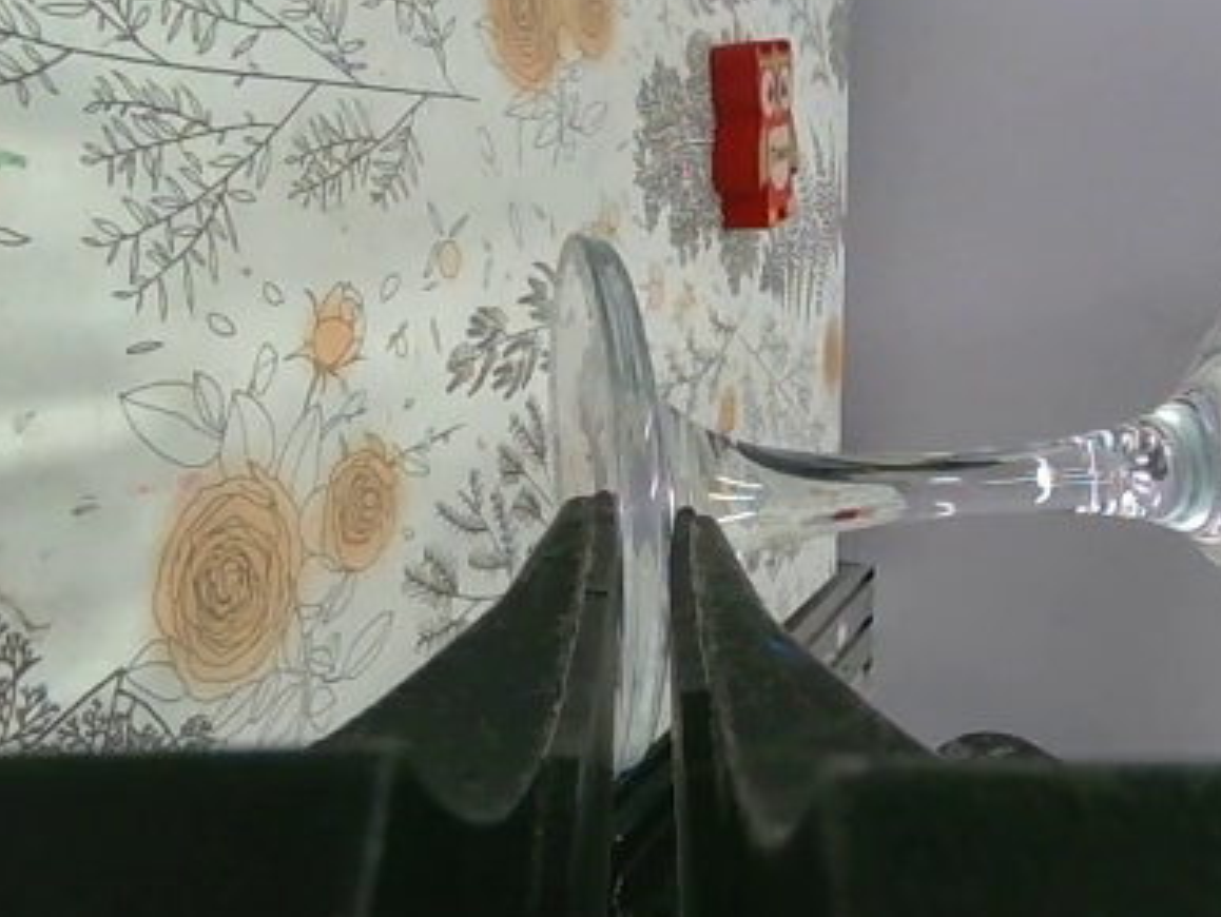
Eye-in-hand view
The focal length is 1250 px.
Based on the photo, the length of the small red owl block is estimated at 7.0 cm.
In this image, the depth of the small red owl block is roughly 46.5 cm.
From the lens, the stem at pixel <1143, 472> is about 17.6 cm away.
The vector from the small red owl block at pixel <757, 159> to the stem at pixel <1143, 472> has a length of 30.7 cm.
